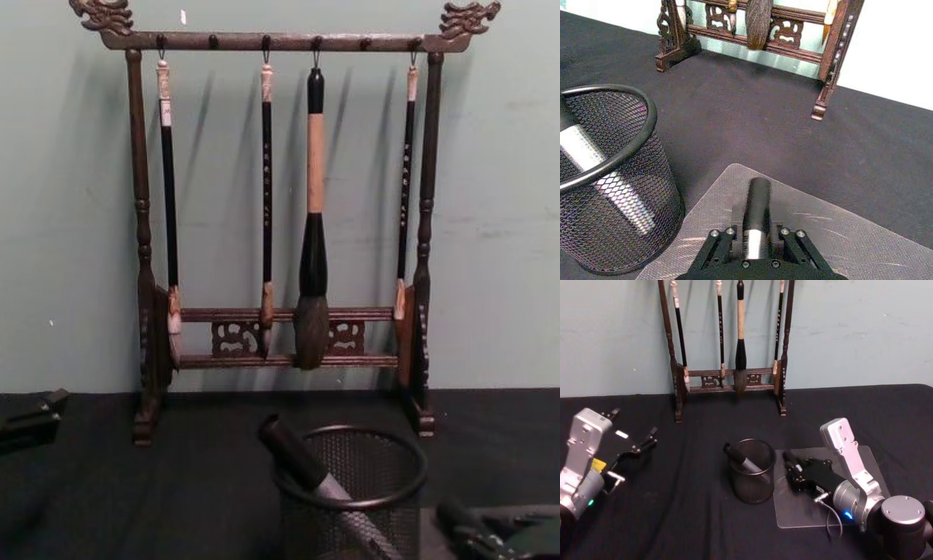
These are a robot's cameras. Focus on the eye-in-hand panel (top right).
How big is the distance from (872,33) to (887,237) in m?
0.24

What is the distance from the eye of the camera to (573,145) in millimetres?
131

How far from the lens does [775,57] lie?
376 millimetres

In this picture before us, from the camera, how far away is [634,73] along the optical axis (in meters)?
0.36

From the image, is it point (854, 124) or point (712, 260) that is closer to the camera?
point (712, 260)

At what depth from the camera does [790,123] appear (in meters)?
0.27

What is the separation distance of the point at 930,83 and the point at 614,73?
445 mm

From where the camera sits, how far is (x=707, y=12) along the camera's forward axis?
1.048 ft

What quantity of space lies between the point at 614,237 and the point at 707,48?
0.37 metres

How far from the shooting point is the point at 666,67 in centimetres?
36.5

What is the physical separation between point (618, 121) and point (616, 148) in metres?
0.02

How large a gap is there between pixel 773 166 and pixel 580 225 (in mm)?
159

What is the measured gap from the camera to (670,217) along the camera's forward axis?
0.16 m

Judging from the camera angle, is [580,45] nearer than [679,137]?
No

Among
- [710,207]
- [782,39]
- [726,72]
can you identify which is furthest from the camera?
[726,72]

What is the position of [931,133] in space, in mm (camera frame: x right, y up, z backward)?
(219, 8, -267)

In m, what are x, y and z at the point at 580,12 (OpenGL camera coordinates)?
(-0.409, 0.316, -0.565)

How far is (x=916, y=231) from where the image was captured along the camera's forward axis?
0.18 m

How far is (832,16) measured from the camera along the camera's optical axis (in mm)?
241

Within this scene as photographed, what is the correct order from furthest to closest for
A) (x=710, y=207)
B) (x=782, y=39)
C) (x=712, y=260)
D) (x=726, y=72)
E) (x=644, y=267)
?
(x=726, y=72) > (x=782, y=39) > (x=710, y=207) > (x=644, y=267) > (x=712, y=260)

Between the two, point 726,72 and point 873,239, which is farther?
point 726,72

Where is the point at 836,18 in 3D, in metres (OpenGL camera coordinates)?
(0.098, 0.131, -0.244)

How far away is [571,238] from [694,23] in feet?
1.24
